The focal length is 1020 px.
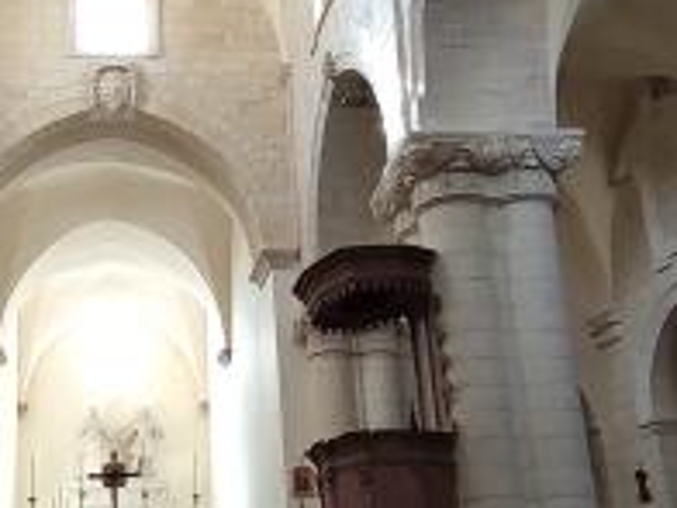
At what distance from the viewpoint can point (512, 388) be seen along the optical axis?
7.31 m

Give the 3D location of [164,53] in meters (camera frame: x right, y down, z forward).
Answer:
(-2.43, -2.76, 14.09)

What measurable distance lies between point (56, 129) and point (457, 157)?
24.3 ft

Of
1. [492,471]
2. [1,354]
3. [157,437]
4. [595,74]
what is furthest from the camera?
[157,437]

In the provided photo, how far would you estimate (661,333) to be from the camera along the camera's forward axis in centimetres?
1205

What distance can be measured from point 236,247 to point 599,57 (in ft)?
24.1

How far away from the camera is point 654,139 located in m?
12.1

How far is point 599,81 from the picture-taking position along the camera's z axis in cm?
1212

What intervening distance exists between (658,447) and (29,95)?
882cm

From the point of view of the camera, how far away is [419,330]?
845 cm

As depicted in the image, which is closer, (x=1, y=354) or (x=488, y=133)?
(x=488, y=133)

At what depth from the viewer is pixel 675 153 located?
1192 cm

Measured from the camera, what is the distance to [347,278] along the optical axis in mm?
8127

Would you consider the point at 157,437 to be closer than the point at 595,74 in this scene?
No

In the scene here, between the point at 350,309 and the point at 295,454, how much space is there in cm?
392

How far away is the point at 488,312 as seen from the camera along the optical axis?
24.3ft

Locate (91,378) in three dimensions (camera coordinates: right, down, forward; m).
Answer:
(-6.28, 3.16, 25.20)

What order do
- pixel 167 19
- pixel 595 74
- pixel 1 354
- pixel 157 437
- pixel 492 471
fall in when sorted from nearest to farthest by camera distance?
pixel 492 471 < pixel 595 74 < pixel 167 19 < pixel 1 354 < pixel 157 437

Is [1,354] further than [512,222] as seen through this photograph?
Yes

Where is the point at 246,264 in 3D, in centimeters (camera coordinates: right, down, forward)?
(-147, 17, 1602)

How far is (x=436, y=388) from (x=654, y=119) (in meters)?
5.43

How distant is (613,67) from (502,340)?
5137mm

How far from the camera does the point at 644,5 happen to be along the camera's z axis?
34.3 feet
